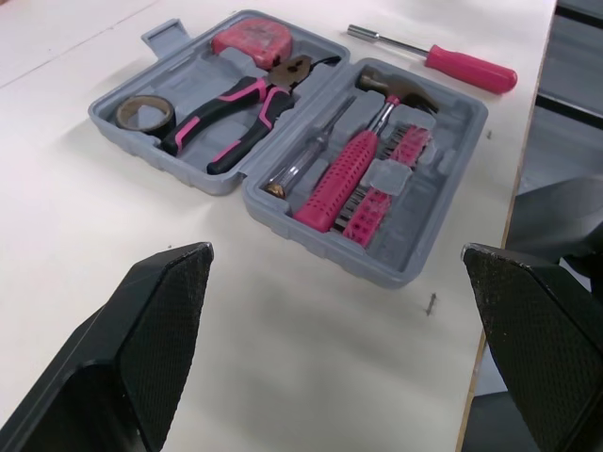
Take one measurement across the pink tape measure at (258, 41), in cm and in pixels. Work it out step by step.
Real size ≈ 6.4 cm
Endpoints: (222, 30), (290, 52)
Apparent size = √((290 - 222)² + (52 - 30)²) = 71 px
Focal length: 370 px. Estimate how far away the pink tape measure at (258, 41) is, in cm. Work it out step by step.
Depth = focal length × real size / apparent size = 370 × 6.4 / 71 = 33.4 cm
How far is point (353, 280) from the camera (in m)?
0.22
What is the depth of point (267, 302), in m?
0.20
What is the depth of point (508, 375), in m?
0.08
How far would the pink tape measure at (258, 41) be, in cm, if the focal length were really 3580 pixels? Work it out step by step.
Depth = focal length × real size / apparent size = 3580 × 6.4 / 71 = 322.7 cm
